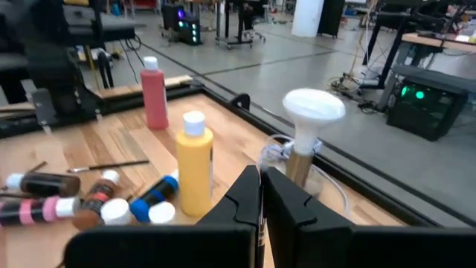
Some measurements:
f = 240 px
Is the pink bottle at pixel [151, 74] wider than 4 inches in width? True or false? -> False
Toward the round white cap at pixel [161, 211]: must the brown bottle at pixel [86, 219] shift left or right in the frame? -> Right
To be centred horizontally in the shot, must the pink bottle at pixel [151, 74] move to the right or to the left? -> Right
Judging by the image, which way, down or up, should the round white cap at pixel [161, 211] go to reach the pink bottle at pixel [151, 74]? -> Up
vertically in the picture, does the brown bottle at pixel [86, 219] go down or up to reach the pink bottle at pixel [151, 74]? -> Up
Relative to the brown bottle at pixel [86, 219], is the pink bottle at pixel [151, 74] closer to or farther from the camera? -> Farther
Camera-relative depth: does the round white cap at pixel [161, 211] move closer or farther to get to the pink bottle at pixel [151, 74]? -> Farther
